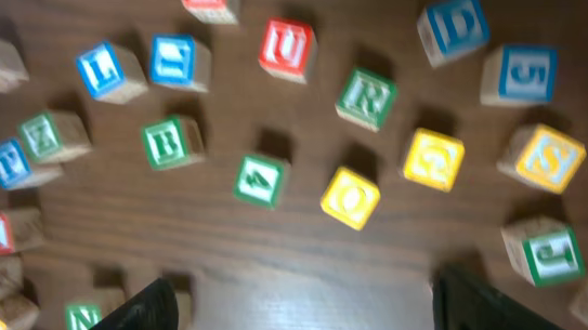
Q1. For the green-R wooden cube seen at (364,103), what's the left/right correction for the gripper, in cm? Leave out the unit. Use signs: + is left.
A1. -4.1

Q2. Give the fingertip-relative position of the blue-lettered cube seen at (451,25), gripper frame. [cm] Leave out the unit. Positive means left and down and forward.
A2. -9.1, -6.5, +15.6

Q3. Along the approach vector, what's the offset from the TCP to the yellow block seen at (436,149), in cm? Leave out the unit.
A3. 13.2

Q4. I'm the arm. In my wrist camera, how far is the green-R wooden cube seen at (364,103) above or below where I'm pointing, in cm? Leave out the unit. Count down as positive.
A4. -2.0

Q5. Lateral shift needed to align the end effector with the yellow block seen at (436,149), in cm? Leave out the unit. Use signs: + is left.
A5. -8.5

Q6. How far does the hand need to go straight ahead to be even with the green-R wooden cube seen at (364,103), in cm? Leave out the unit.
A6. 14.8

